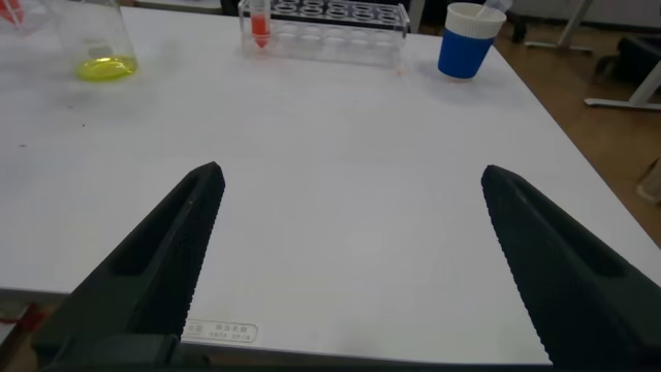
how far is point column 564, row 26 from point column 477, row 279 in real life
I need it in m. I get 3.926 m.
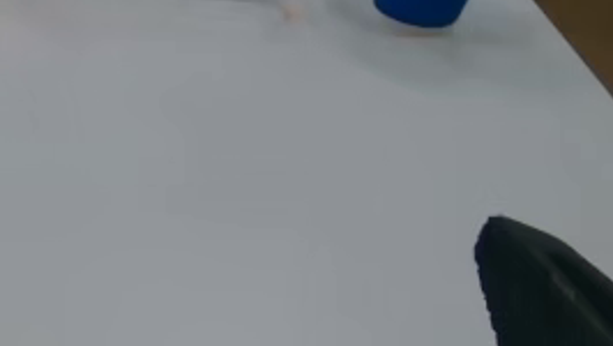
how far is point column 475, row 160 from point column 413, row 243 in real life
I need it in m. I get 0.089 m.
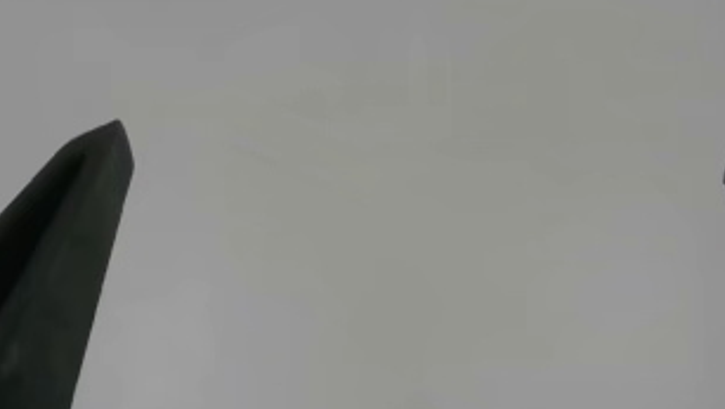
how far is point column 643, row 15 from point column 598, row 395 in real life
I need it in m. I get 0.249 m.
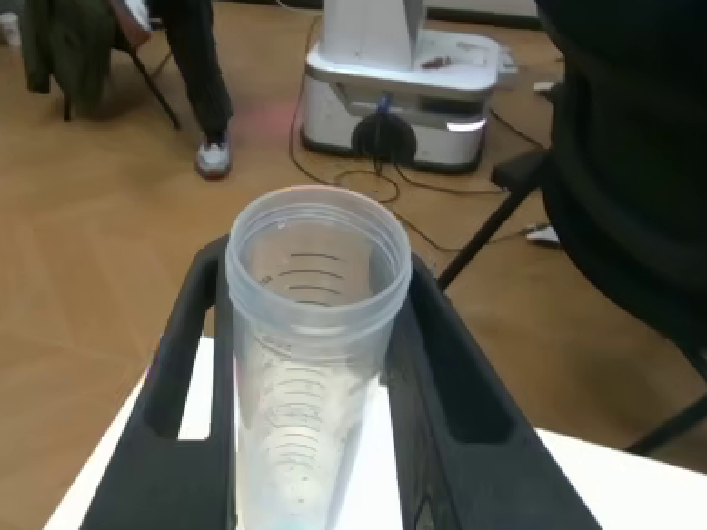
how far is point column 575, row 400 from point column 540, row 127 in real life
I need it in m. I get 1.165 m.
